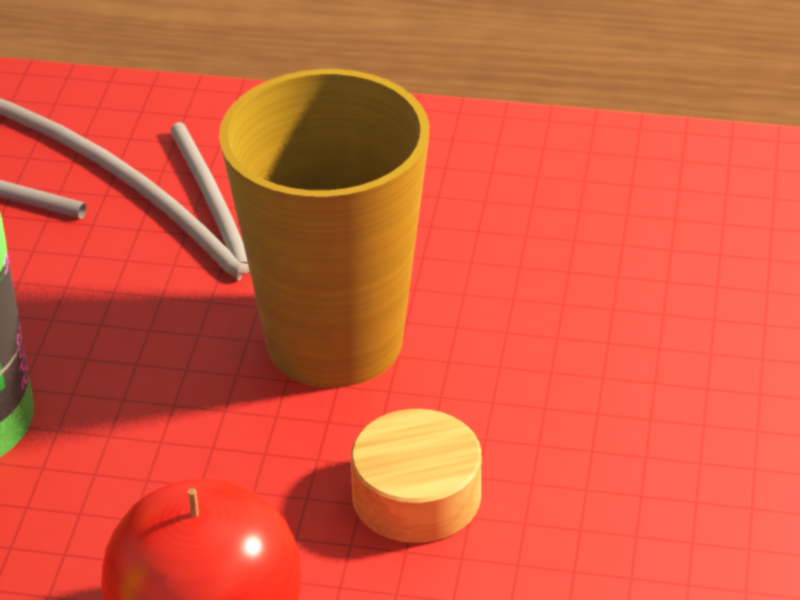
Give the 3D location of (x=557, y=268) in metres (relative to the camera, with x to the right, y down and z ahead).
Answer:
(0.060, -0.012, 0.844)

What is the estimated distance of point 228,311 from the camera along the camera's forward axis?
0.828 m

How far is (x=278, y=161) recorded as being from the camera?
788mm

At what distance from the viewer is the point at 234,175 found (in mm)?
740

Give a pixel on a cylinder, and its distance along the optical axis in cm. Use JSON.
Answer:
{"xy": [416, 475], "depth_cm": 73.3}

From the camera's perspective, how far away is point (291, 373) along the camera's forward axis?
0.798 meters

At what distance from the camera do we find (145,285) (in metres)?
0.840

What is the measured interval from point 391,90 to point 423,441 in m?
0.123

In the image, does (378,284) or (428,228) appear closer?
(378,284)

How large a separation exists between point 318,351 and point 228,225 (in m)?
0.095

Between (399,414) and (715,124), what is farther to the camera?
(715,124)

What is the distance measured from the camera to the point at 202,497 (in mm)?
679

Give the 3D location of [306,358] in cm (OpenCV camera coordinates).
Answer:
(-3.3, 2.1, 78.7)

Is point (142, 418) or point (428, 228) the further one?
point (428, 228)

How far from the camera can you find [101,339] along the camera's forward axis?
32.19 inches

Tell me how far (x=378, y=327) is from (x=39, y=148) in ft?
0.657

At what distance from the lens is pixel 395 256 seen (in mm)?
761

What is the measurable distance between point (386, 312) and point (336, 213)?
2.37 inches
